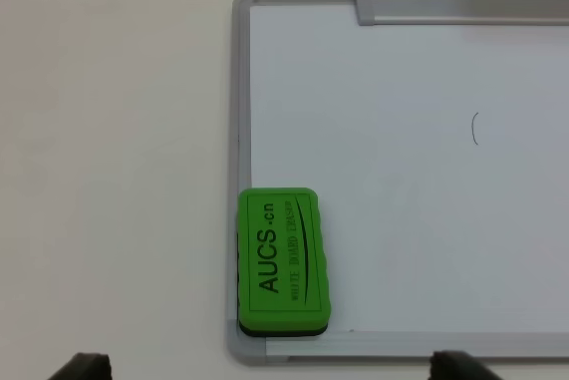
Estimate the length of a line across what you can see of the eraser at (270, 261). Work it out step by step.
True span ≈ 5.5 cm
Edge pixels: (237, 261), (325, 261)
Span in pixels = 325 - 237 = 88 px
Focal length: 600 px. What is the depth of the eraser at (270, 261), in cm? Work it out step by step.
Distance from the camera = focal length * true span / span in pixels = 600 * 5.5 / 88 = 37.5 cm
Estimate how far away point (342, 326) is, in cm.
37.6
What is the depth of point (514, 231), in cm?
43.2
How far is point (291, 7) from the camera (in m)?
0.57
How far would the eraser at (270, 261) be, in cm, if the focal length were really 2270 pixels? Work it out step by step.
Distance from the camera = focal length * true span / span in pixels = 2270 * 5.5 / 88 = 141.9 cm
